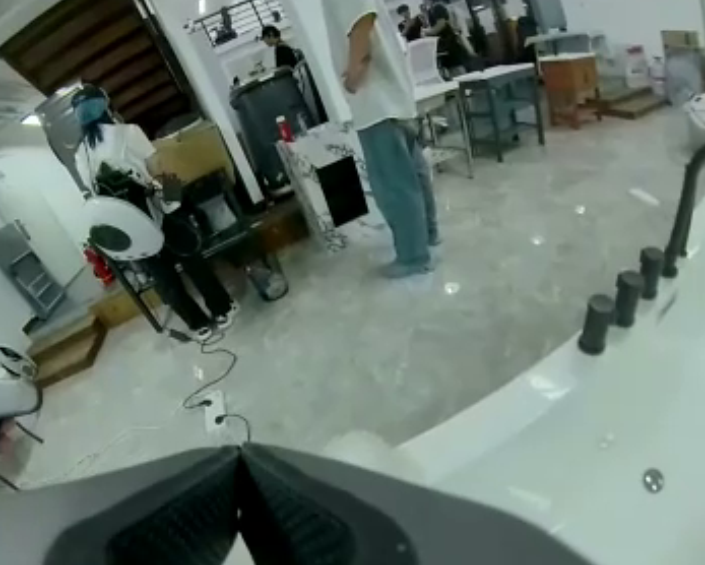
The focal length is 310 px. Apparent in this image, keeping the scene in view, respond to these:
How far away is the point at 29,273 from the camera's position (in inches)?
80.34

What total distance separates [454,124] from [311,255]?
2079 mm

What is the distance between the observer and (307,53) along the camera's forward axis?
209.8 cm

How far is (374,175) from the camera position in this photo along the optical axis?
4.981 feet

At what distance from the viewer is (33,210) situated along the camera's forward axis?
258.6cm

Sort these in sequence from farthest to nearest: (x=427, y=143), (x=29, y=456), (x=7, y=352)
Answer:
(x=427, y=143), (x=7, y=352), (x=29, y=456)

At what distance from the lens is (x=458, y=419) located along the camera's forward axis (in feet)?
1.491

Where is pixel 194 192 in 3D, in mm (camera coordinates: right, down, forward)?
(-908, -562, 1623)

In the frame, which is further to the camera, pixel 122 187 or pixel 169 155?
pixel 169 155

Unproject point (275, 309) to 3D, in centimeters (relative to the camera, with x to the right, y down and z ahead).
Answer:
(-45.4, 16.6, 180.7)

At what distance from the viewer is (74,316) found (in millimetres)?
2053

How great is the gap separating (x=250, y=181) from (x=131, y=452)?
2.132 m

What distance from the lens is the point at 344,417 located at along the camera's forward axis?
111.4 centimetres

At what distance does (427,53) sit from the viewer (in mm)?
2639

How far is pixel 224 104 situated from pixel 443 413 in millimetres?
2771

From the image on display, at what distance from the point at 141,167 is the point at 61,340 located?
1.932 metres

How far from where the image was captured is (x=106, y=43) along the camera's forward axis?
6.105 feet

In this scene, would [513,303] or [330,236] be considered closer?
[513,303]

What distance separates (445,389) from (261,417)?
0.731 m

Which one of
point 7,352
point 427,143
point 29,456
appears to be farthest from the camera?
point 427,143

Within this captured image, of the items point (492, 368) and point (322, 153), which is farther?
point (322, 153)

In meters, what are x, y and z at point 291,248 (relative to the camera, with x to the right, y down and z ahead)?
(-0.478, -0.274, 2.457)

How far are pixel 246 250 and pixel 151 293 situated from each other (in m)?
1.026
